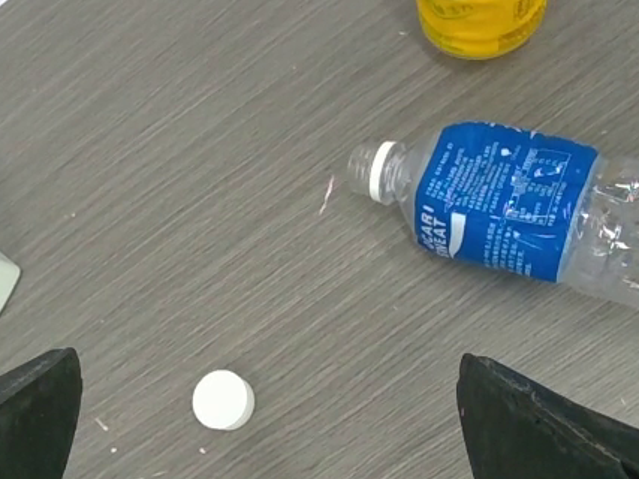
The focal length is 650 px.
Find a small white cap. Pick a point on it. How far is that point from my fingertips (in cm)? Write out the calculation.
Where the fingertips would meet: pixel (264, 365), depth ≈ 14.9 cm
Small white cap: pixel (223, 400), depth ≈ 34.0 cm
Ahead = object depth − fingertip depth = 34.0 − 14.9 = 19.1 cm
Right of the fingertips ≈ -2.5 cm
Down from the fingertips ≈ 4.2 cm
Distance = √(ahead² + right² + down²) = √(19.1² + (-2.5)² + 4.2²) = 19.7 cm
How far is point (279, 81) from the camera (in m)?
0.413
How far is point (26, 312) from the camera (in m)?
0.423
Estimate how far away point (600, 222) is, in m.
0.264
